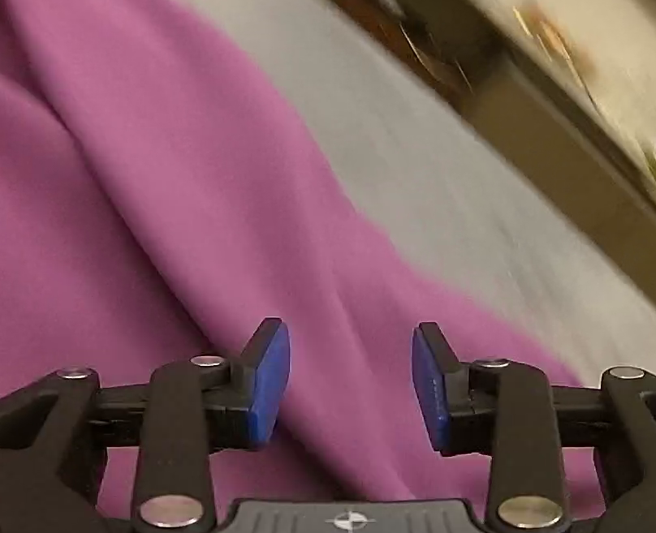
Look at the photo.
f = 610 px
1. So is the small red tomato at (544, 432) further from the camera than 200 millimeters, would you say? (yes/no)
I can't answer that: there isn't a small red tomato in the photo.
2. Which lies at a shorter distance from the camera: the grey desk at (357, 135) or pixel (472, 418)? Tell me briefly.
Should be pixel (472, 418).
